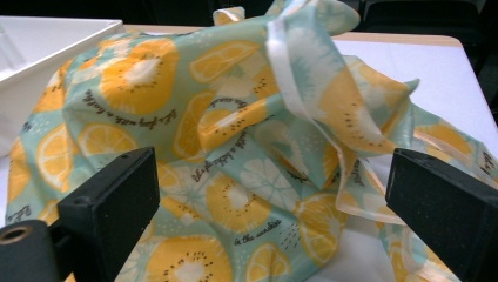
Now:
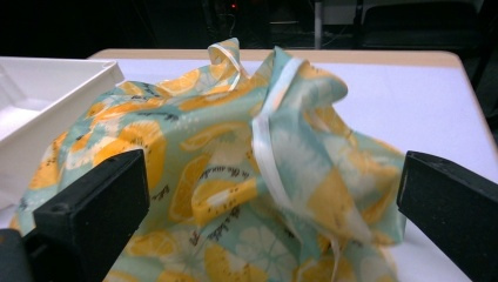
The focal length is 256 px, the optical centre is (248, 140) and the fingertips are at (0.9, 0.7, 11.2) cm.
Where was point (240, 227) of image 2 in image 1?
[245, 157]
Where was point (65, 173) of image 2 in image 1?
[72, 89]
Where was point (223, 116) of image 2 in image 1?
[237, 34]
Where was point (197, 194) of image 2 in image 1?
[204, 121]
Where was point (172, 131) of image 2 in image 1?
[184, 44]
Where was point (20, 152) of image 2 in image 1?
[20, 96]
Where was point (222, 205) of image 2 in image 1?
[230, 126]
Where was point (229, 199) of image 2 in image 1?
[237, 120]
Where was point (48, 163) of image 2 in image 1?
[54, 89]
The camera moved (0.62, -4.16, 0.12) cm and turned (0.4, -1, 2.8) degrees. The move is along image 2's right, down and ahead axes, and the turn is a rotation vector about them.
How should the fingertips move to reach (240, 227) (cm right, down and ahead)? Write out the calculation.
Same point in image 1: (245, 157)
Lens distortion: small
With the camera's turn undone = (245, 157) rotated by (-0.4, 1, -2.8) degrees = (250, 159)
Disparity in y = 159 - 227 = -68 px
Pixels from centre = 159 - 140 = 19 px
Depth = (focal length * move down - pixels from centre * move ahead) / disparity = (256 * (-4.16) - 19 * 0.12) / (-68) = (-1064.96 - 2.28) / (-68) = -1067.24 / (-68) = 15.7 cm
Right of the camera = (x - centre x) * depth / focal length = (240 - 248) * 15.7 / 256 = -0.5 cm
Down from the camera = (y - centre y) * depth / focal length = (227 - 140) * 15.7 / 256 = 5.3 cm
From the fingertips = (right, down, depth) - fingertips = (-0.5, 5.3, 15.7) - (0.9, 0.7, 11.2) = (-1.4, 4.6, 4.5) cm
Between the fingers? no
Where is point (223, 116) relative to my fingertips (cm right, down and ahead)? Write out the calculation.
Same point in image 1: (237, 34)
Lens distortion: small
With the camera's turn undone = (237, 34) rotated by (-0.4, 1, -2.8) degrees = (236, 37)
Disparity in y = 37 - 116 = -79 px
Pixels from centre = 37 - 140 = -103 px
Depth = (focal length * move down - pixels from centre * move ahead) / disparity = (256 * (-4.16) - (-103) * 0.12) / (-79) = (-1064.96 - (-12.36)) / (-79) = -1052.6 / (-79) = 13.3 cm
Right of the camera = (x - centre x) * depth / focal length = (223 - 248) * 13.3 / 256 = -1.3 cm
Down from the camera = (y - centre y) * depth / focal length = (116 - 140) * 13.3 / 256 = -1.2 cm
From the fingertips = (right, down, depth) - fingertips = (-1.3, -1.2, 13.3) - (0.9, 0.7, 11.2) = (-2.2, -1.9, 2.1) cm
Between the fingers? no
